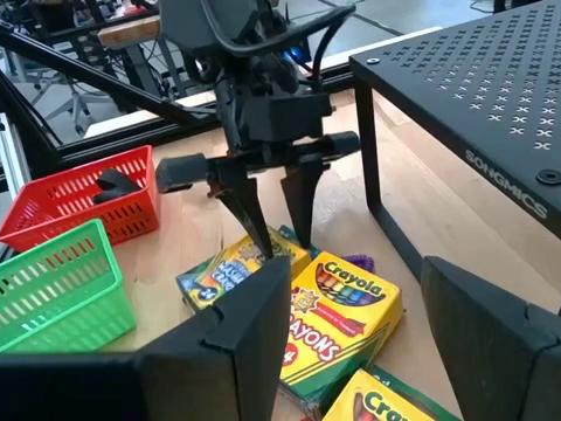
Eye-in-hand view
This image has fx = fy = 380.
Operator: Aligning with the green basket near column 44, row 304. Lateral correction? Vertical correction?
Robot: 27.5 cm to the left, 15.4 cm down.
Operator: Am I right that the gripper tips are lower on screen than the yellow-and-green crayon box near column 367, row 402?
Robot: No.
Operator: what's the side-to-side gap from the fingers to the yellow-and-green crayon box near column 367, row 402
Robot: 1.2 cm to the right.
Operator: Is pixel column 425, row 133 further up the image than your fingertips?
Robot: Yes.
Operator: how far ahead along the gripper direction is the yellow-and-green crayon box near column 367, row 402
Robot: Approx. 6.0 cm.
